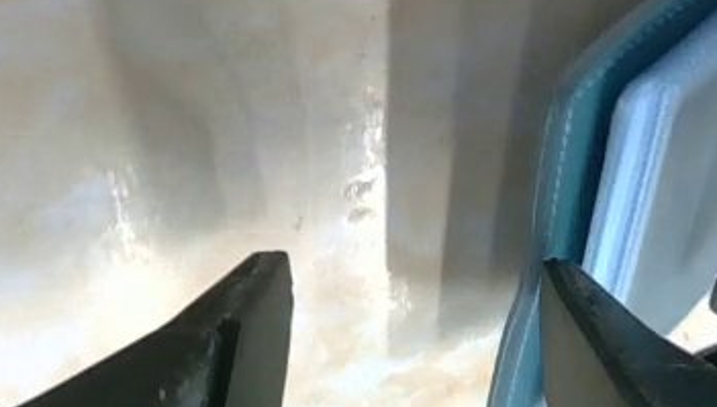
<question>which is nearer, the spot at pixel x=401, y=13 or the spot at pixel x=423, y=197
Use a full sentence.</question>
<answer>Weighing the spot at pixel x=401, y=13 against the spot at pixel x=423, y=197 for camera distance, the nearer is the spot at pixel x=401, y=13.</answer>
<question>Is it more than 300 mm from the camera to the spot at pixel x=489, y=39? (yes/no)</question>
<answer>no</answer>
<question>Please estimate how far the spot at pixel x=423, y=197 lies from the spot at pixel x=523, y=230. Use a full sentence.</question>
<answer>In the real scene, the spot at pixel x=423, y=197 and the spot at pixel x=523, y=230 are separated by 32 mm, point to point.</answer>
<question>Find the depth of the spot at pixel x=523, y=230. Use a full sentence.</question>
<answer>The spot at pixel x=523, y=230 is at a depth of 196 mm.</answer>
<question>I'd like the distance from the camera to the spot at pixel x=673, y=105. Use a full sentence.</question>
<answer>The camera sees the spot at pixel x=673, y=105 at a depth of 132 mm.</answer>
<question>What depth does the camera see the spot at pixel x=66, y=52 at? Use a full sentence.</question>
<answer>From where the picture was taken, the spot at pixel x=66, y=52 is about 127 mm away.</answer>
